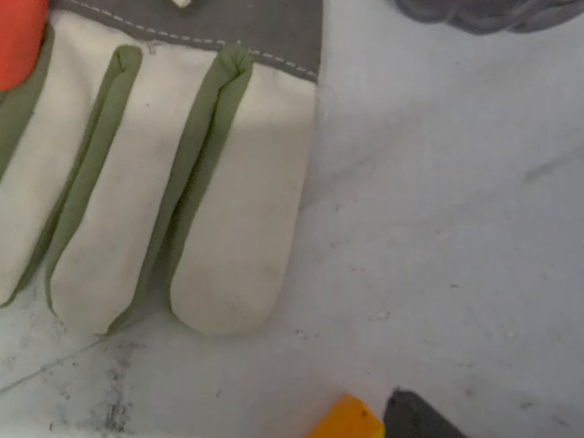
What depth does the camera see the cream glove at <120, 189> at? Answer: Estimated at 12.8 cm.
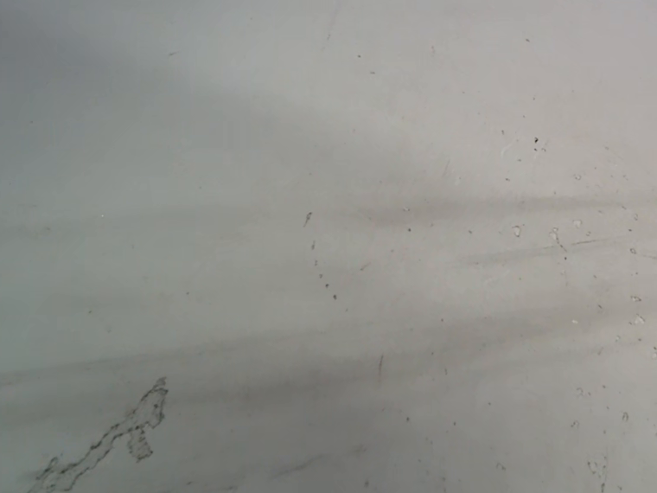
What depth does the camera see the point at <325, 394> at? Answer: Estimated at 23.2 cm.
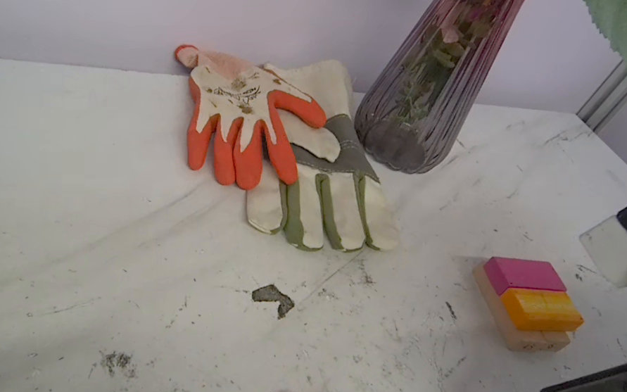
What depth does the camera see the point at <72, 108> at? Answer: Estimated at 40.9 cm.
